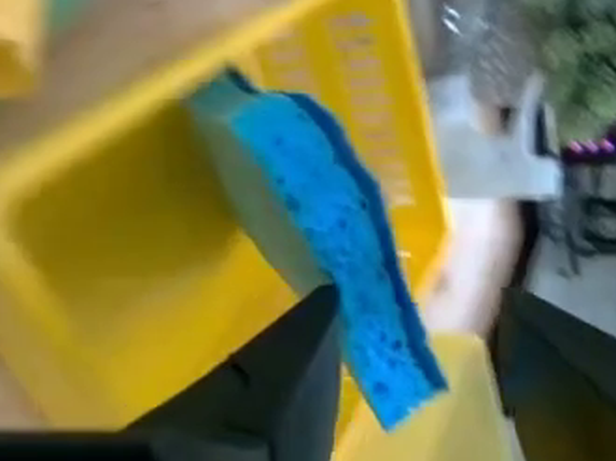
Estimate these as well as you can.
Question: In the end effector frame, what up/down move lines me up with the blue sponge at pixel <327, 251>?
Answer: 0.5 cm up

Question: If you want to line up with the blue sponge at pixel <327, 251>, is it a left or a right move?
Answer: left

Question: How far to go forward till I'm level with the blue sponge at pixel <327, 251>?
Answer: approximately 1.5 cm

